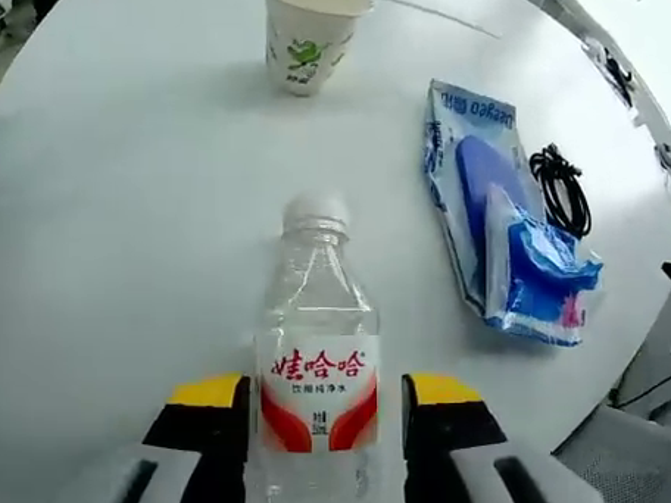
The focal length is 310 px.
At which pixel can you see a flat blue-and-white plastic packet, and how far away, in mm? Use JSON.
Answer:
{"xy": [493, 208], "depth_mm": 182}

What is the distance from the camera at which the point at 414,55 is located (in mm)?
282

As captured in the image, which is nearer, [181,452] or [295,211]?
[181,452]

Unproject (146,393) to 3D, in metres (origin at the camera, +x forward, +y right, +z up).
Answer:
(0.131, -0.100, -0.077)

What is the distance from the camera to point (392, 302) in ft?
0.612

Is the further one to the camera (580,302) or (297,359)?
(580,302)

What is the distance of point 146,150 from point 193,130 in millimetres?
36

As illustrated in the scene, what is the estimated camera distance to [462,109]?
0.805ft

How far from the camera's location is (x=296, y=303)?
0.109 m

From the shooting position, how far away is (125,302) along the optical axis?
14.2 cm

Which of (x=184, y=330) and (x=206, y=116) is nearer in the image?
(x=184, y=330)

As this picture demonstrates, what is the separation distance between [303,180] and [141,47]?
0.676 ft

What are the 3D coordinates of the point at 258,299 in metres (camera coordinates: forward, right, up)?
(0.165, -0.042, -0.026)

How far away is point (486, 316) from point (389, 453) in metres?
0.101

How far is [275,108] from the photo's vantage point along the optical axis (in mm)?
207

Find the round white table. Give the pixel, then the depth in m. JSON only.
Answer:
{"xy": [96, 230], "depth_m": 0.147}

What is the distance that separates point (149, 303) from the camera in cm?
14.6

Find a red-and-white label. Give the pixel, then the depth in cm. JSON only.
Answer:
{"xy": [317, 391], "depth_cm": 9.1}

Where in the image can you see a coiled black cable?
(559, 188)

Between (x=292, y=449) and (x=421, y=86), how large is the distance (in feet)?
0.994

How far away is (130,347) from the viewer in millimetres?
136
